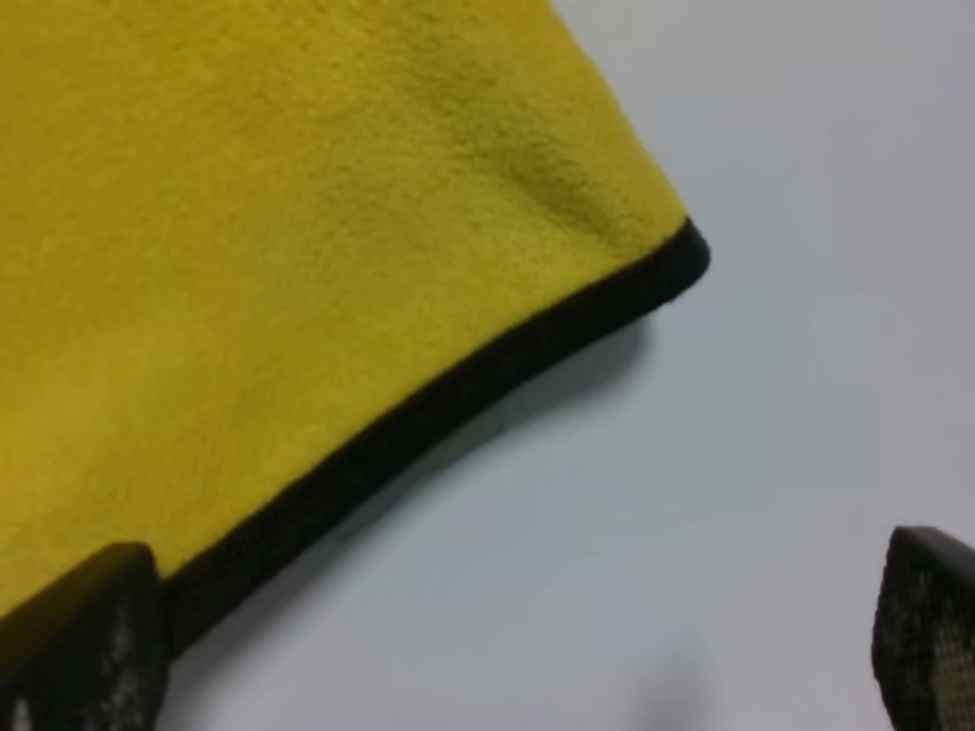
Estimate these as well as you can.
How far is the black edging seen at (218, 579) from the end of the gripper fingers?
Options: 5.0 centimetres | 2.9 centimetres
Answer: 5.0 centimetres
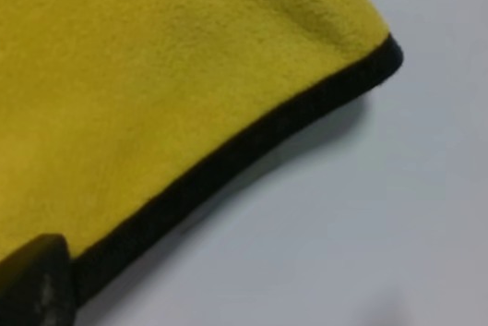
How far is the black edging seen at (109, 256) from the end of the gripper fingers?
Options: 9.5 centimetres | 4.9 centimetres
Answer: 4.9 centimetres
